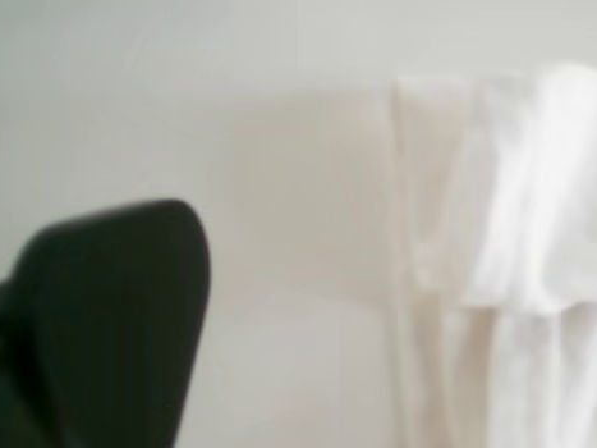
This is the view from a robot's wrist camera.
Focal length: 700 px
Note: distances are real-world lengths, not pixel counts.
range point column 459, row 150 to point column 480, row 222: 21 millimeters.
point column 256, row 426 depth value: 178 millimeters.
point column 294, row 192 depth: 193 millimeters.
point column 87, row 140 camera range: 206 millimeters.
